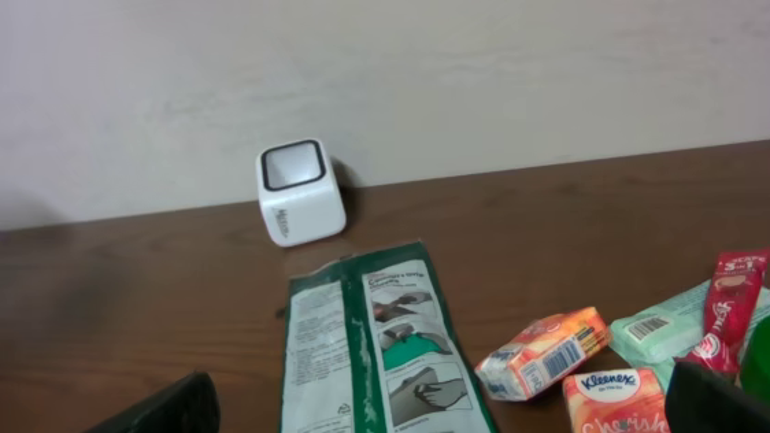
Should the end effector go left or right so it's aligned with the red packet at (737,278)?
Right
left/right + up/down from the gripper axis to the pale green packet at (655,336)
5.7 inches to the right, 4.1 inches down
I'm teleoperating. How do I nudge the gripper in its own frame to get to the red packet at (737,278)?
8.1 inches to the right, 2.9 inches down, 7.6 inches forward
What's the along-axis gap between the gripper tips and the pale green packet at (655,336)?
About 6.6 inches
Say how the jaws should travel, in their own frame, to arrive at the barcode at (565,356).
3.0 inches to the right, 3.8 inches down, 5.5 inches forward
